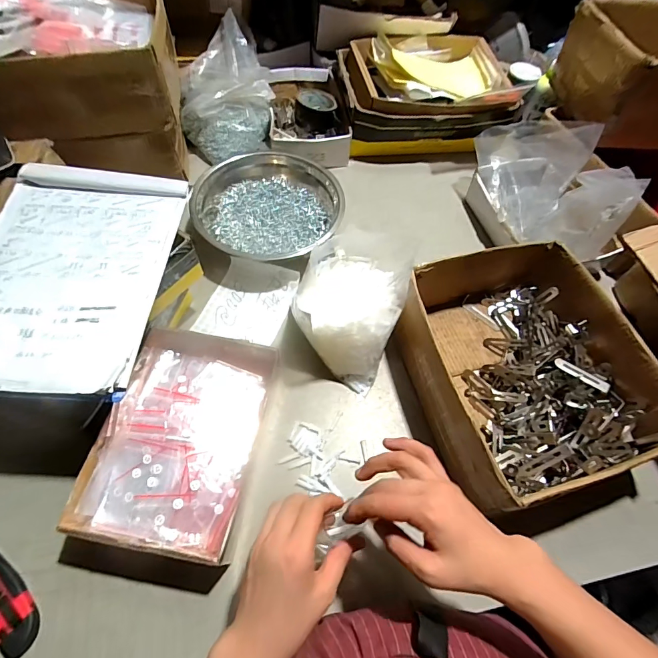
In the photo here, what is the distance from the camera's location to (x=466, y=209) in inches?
30.21

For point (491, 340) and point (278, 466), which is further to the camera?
point (491, 340)

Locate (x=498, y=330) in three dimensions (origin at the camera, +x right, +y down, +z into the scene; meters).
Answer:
(0.274, 0.003, 0.628)

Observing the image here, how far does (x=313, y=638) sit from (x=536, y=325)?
0.515 m

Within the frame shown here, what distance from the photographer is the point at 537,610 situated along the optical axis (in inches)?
11.86

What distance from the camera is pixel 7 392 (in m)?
0.383

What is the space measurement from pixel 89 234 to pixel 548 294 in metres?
0.634

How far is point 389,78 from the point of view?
2.503 feet

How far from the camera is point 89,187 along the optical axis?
1.703 ft

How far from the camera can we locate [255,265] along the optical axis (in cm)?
64.9

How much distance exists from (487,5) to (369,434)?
1281mm

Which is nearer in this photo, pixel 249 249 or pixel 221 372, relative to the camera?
pixel 221 372

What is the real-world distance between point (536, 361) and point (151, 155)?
71.9 cm

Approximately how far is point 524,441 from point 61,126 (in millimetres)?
828

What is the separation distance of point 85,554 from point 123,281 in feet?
1.037

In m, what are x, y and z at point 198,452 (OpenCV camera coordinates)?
(-0.156, 0.147, 0.466)

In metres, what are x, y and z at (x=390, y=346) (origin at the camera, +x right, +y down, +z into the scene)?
(0.093, 0.026, 0.593)

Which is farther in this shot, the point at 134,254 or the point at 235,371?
the point at 235,371

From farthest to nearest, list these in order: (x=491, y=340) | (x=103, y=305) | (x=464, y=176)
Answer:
(x=464, y=176) → (x=491, y=340) → (x=103, y=305)

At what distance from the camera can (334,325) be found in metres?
0.506

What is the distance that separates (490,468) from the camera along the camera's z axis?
0.413 metres

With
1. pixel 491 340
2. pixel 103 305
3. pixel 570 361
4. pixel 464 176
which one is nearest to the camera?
pixel 103 305

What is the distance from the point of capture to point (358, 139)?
79.3 centimetres
